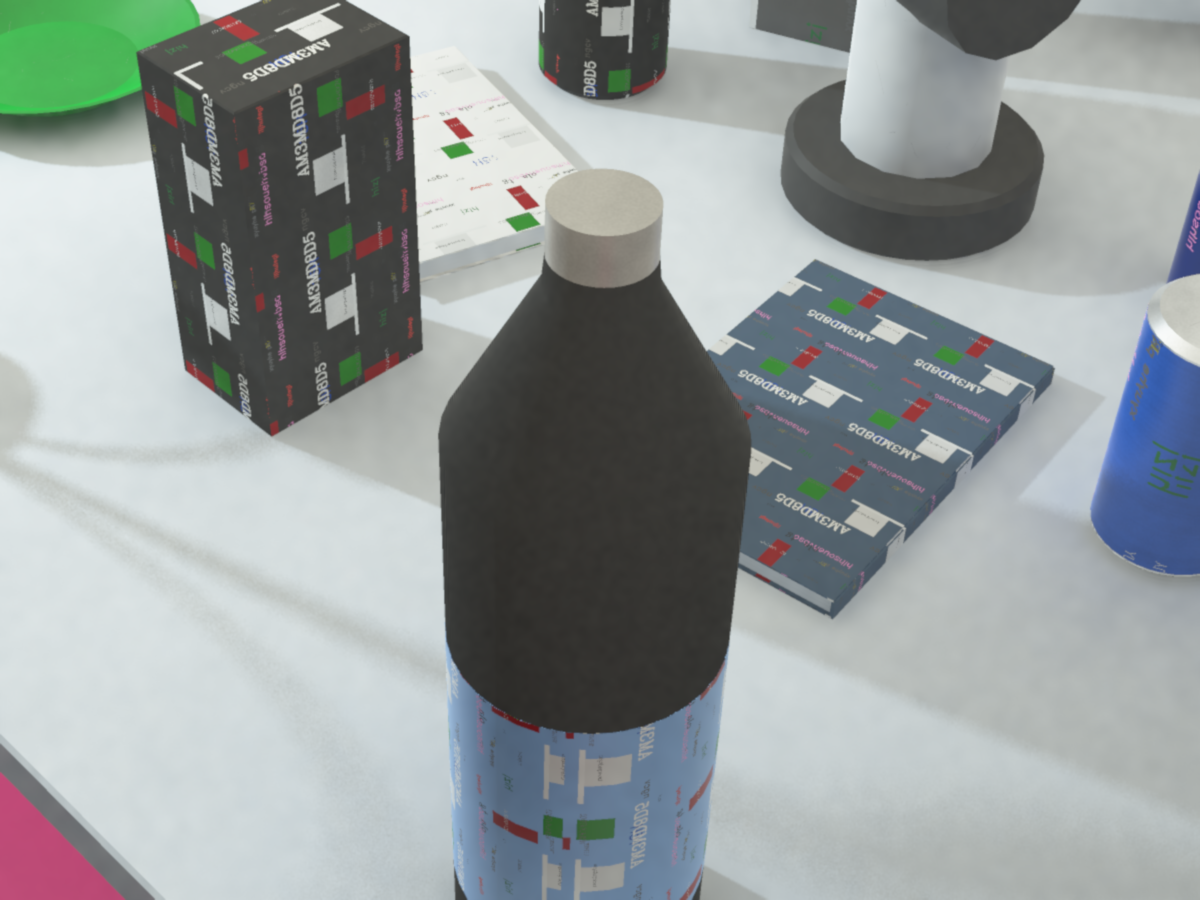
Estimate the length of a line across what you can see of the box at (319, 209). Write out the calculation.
True size ≈ 11.5 cm
Edges: (164, 234), (416, 195)
Size in the image = √((416 - 164)² + (234 - 195)²) = 255 px
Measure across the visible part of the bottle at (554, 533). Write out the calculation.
True size ≈ 8.4 cm
Edges: (442, 533), (741, 533)
Size in the image = 741 - 442 = 299 px
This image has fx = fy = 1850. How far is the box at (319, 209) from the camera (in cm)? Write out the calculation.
Distance from the camera = focal length × true size / size in the image = 1850 × 11.5 / 255 = 83.4 cm
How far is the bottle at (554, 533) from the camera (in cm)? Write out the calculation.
Distance from the camera = focal length × true size / size in the image = 1850 × 8.4 / 299 = 52.0 cm
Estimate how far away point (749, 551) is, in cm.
80.1
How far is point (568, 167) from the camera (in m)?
1.014
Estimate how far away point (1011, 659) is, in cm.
77.3
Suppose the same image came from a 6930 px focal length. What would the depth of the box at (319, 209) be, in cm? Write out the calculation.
Distance from the camera = focal length × true size / size in the image = 6930 × 11.5 / 255 = 312.5 cm
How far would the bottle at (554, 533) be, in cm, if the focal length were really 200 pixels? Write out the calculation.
Distance from the camera = focal length × true size / size in the image = 200 × 8.4 / 299 = 5.6 cm
